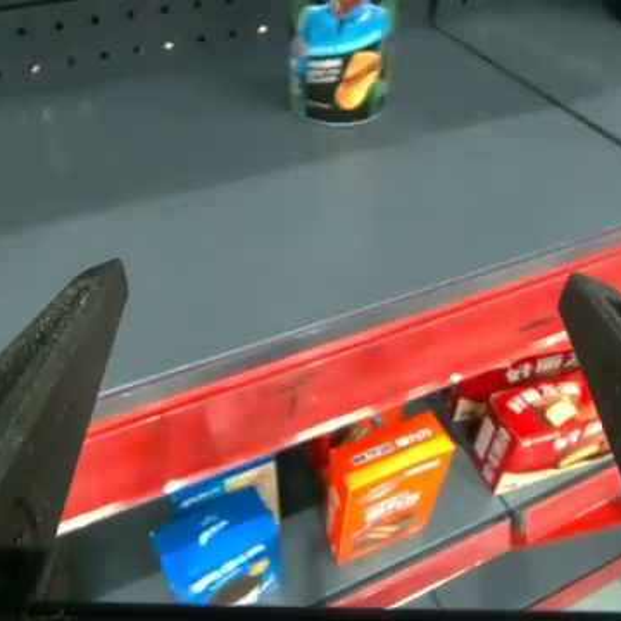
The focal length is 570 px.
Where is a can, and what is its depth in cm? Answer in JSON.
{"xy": [342, 28], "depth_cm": 33.1}
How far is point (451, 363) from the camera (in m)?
0.271
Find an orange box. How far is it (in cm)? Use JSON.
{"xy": [388, 468], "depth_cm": 43.3}
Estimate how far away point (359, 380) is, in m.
0.257
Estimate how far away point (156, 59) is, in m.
0.426
